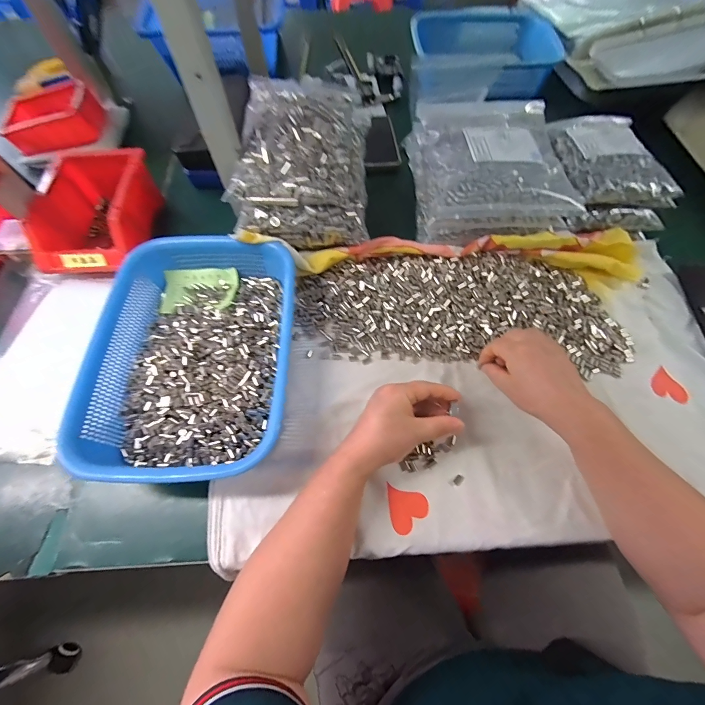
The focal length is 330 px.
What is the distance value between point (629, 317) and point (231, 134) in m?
0.559

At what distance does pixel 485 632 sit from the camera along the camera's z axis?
0.459 metres

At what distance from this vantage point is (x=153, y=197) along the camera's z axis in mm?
511

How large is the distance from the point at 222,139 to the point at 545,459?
51.3 cm

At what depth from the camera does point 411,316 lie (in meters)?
0.438

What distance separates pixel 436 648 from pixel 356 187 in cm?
59.1

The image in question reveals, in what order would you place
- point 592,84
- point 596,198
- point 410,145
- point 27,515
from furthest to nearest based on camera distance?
1. point 592,84
2. point 410,145
3. point 596,198
4. point 27,515

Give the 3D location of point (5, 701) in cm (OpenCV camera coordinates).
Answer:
(-89.6, 90.0, 86.1)

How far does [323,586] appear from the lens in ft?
0.958

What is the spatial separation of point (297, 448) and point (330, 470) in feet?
0.234

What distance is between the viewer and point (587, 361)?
1.385 feet

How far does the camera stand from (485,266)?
47.6 centimetres

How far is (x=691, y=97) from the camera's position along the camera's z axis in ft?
1.876

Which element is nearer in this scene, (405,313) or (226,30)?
(405,313)

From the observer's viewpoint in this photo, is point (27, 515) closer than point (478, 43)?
Yes

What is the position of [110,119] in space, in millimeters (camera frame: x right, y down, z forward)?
(-442, -425, 610)

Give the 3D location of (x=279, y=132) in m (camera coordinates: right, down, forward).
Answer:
(-0.090, -0.271, 0.411)

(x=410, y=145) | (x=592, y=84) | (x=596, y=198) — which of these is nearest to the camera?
(x=596, y=198)

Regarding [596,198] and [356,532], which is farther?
[596,198]

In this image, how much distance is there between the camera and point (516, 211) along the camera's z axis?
1.449 feet

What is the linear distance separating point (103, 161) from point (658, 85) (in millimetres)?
969

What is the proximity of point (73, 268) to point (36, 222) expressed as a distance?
0.068 meters

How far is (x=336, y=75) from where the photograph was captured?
0.708 m
